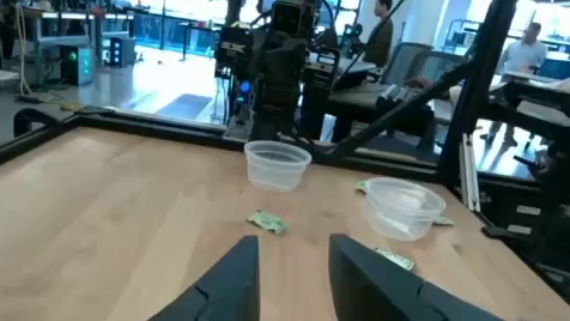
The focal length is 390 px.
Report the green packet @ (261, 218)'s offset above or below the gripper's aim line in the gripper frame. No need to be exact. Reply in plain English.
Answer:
The gripper should go 0.17 meters down.
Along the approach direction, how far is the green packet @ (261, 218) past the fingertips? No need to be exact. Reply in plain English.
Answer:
0.36 meters ahead.
